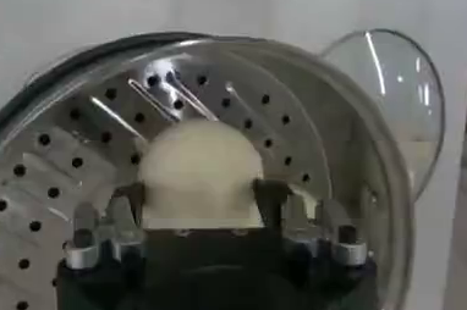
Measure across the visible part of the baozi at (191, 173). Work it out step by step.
True size: about 6.6 cm
Edges: (138, 173), (263, 173)
Size in the image = 263 - 138 = 125 px
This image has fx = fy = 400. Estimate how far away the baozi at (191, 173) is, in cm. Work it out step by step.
Distance from the camera = focal length * true size / size in the image = 400 * 6.6 / 125 = 21.1 cm
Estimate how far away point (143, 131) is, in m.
0.257
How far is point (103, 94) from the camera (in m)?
0.243
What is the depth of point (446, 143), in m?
0.597
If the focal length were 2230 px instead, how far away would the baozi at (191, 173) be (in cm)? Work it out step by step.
Distance from the camera = focal length * true size / size in the image = 2230 * 6.6 / 125 = 117.7 cm
